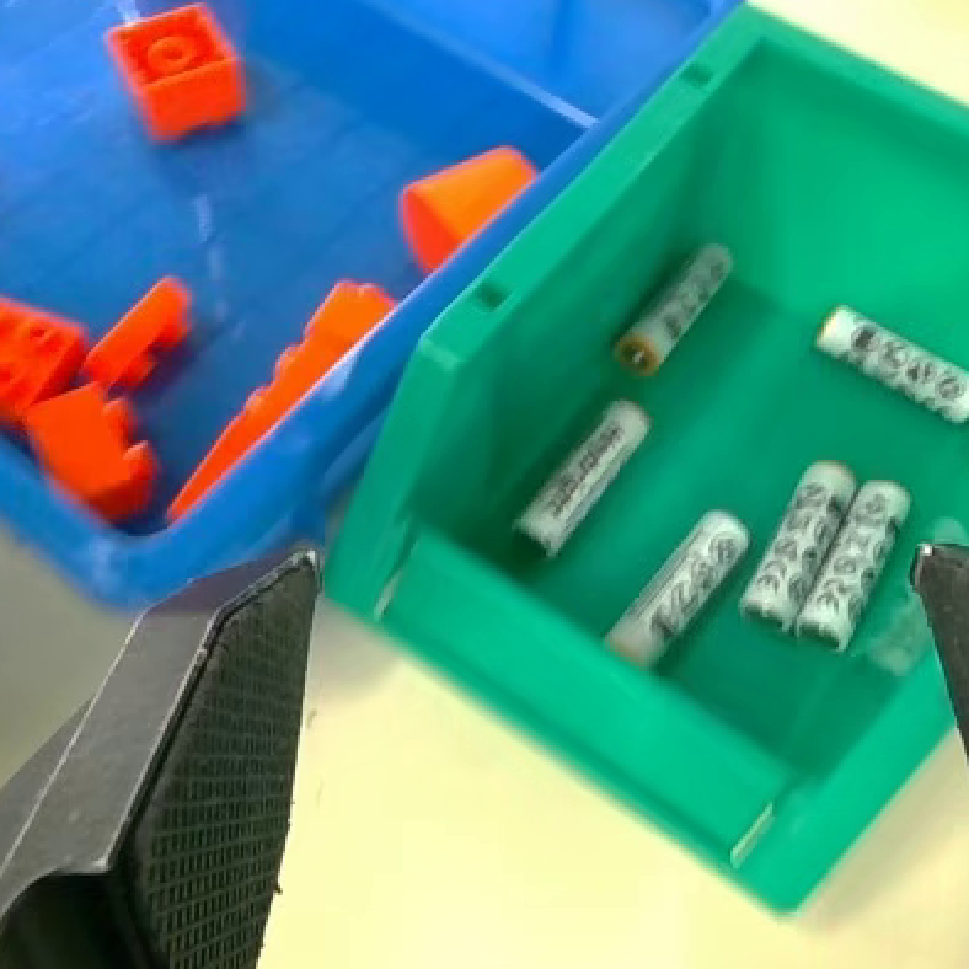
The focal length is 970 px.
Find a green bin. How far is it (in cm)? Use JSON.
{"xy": [505, 643], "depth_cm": 21.6}
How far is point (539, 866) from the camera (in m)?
0.213
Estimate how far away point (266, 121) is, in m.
0.322
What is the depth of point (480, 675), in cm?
22.4
